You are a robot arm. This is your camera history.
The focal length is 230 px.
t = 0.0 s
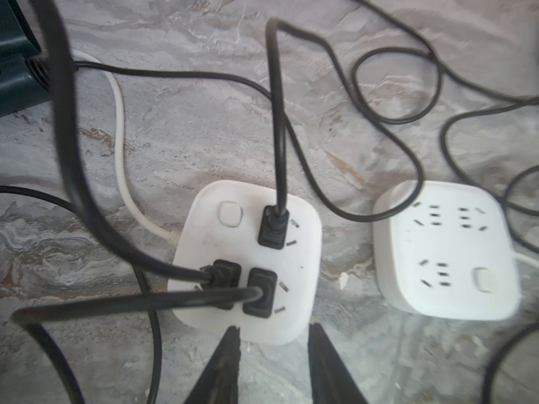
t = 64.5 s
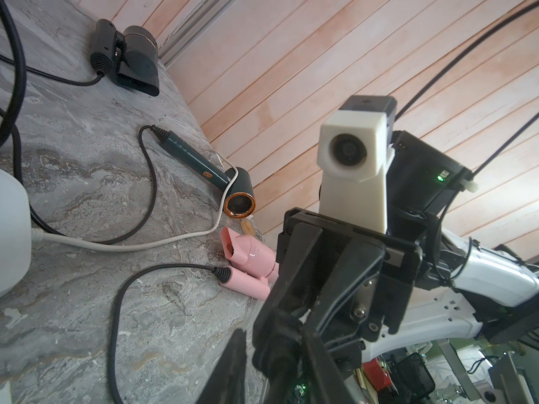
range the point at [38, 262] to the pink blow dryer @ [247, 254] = 27.1 cm
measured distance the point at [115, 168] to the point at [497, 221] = 87.0 cm
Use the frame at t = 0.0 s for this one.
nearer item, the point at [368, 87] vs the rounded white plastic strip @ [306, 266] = The rounded white plastic strip @ [306, 266]
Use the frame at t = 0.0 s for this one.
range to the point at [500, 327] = 17.8 cm
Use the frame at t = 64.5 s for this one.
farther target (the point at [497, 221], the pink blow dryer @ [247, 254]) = The point at [497, 221]
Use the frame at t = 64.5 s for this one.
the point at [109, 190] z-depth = 29.1 cm
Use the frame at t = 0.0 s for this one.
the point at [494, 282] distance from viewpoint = 15.7 cm
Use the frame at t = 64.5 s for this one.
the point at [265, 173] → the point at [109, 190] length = 45.5 cm
